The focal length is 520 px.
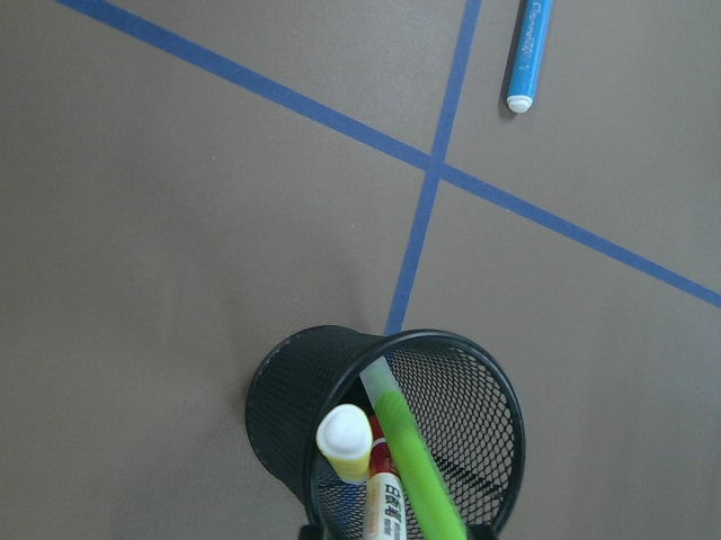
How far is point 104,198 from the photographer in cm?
22.9

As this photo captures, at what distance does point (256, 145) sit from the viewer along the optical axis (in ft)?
0.85

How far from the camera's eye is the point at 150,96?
0.24 metres

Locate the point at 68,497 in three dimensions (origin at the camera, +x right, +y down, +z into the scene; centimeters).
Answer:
(-12.3, 9.5, 22.0)

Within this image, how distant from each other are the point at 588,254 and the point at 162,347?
275 mm

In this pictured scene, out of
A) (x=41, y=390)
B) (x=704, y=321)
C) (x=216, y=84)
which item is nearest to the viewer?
(x=41, y=390)

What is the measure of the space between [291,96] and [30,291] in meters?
0.15

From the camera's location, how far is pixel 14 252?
0.21m

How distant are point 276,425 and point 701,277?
1.187 ft

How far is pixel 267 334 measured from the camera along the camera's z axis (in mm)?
258

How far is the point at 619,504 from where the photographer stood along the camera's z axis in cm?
35.9

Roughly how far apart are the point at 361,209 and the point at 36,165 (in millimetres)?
151

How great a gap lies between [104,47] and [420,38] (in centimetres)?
16.9

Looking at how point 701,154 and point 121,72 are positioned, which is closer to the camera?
point 121,72

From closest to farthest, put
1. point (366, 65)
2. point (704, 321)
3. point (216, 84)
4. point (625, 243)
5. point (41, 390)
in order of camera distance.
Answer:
1. point (41, 390)
2. point (216, 84)
3. point (366, 65)
4. point (625, 243)
5. point (704, 321)

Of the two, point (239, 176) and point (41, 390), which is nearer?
point (41, 390)

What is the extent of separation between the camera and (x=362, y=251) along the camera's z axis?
282 mm

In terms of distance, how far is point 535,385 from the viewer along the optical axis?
13.03 inches

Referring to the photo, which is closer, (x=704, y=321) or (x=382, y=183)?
(x=382, y=183)

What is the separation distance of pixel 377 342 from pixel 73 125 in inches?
6.41

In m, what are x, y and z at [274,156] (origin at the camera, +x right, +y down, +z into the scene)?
(-0.043, -0.058, 0.263)

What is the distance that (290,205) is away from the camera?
0.27 metres

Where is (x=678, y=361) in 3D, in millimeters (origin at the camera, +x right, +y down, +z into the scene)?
(239, 67, 392)
